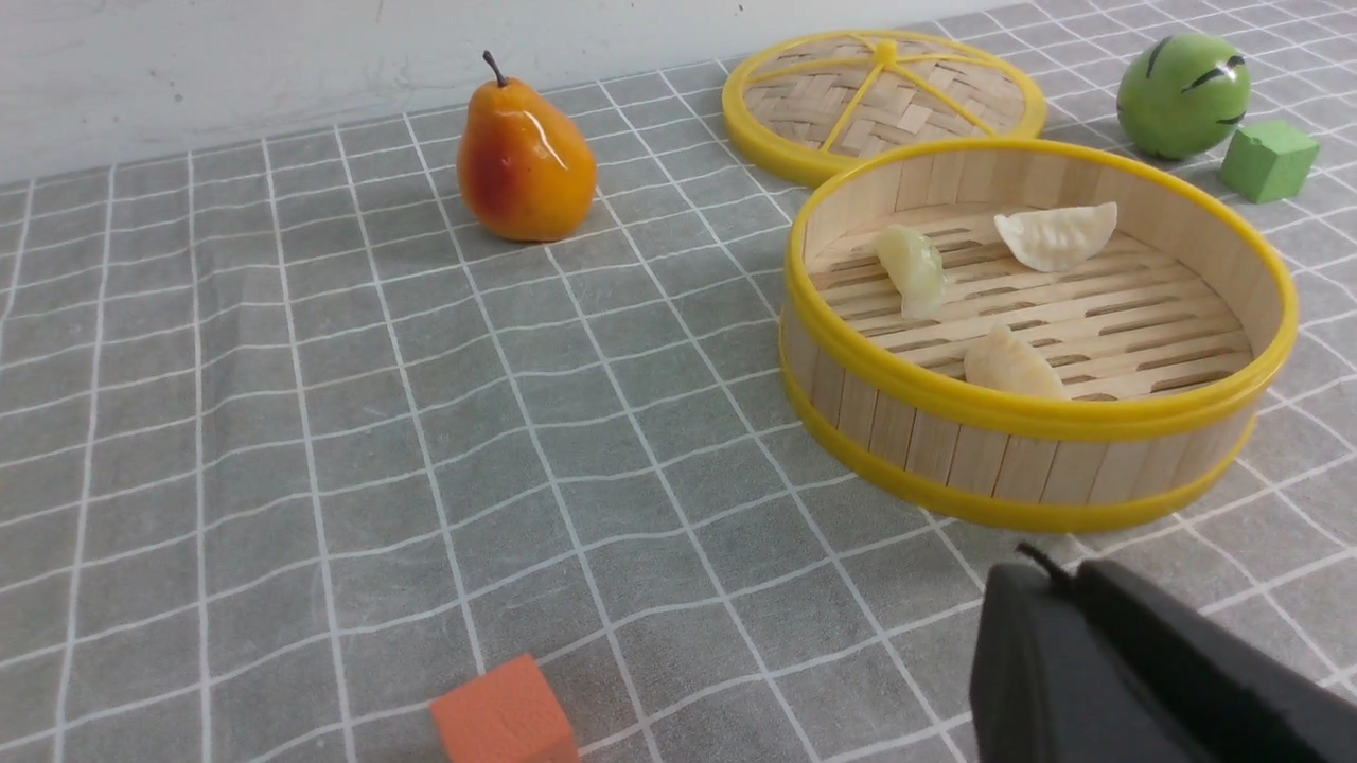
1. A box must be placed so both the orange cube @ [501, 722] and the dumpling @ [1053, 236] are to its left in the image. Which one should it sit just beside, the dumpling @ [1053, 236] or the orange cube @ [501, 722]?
the dumpling
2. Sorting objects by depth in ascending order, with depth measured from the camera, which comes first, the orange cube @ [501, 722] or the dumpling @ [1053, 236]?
the orange cube
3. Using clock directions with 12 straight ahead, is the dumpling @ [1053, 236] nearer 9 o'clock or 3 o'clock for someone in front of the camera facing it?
9 o'clock
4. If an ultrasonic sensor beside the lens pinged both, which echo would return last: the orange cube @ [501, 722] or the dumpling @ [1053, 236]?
the dumpling
